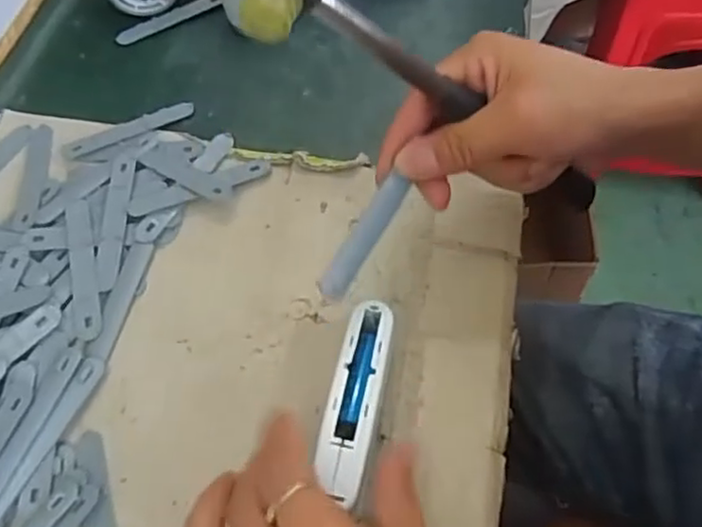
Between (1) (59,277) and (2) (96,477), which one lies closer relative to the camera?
(2) (96,477)

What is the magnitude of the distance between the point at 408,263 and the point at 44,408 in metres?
0.22

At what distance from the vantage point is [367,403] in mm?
331

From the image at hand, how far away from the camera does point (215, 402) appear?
380 millimetres

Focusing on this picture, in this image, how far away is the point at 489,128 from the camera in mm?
307

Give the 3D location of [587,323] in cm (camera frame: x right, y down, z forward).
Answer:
(20.1, 4.5, 56.3)

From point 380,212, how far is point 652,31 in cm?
75.5

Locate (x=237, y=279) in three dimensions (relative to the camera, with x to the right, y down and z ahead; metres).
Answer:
(-0.069, 0.006, 0.408)

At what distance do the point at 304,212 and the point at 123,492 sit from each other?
0.18 meters

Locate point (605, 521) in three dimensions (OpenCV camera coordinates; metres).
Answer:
(0.208, 0.203, 0.569)

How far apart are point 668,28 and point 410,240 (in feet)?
2.29

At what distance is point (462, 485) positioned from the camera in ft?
1.14

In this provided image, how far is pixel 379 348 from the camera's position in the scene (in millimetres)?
345

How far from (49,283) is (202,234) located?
9.5 cm

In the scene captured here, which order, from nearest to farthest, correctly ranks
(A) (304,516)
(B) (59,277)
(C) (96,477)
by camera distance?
(A) (304,516) < (C) (96,477) < (B) (59,277)

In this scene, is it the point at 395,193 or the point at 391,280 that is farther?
the point at 391,280

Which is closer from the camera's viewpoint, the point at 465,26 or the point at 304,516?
the point at 304,516

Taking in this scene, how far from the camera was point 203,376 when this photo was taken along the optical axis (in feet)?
1.26

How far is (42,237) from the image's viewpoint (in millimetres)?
423

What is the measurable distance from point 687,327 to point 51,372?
459 millimetres

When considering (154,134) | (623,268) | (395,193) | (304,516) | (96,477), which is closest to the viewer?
(304,516)

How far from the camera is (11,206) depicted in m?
0.44

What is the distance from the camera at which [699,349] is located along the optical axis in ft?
1.69
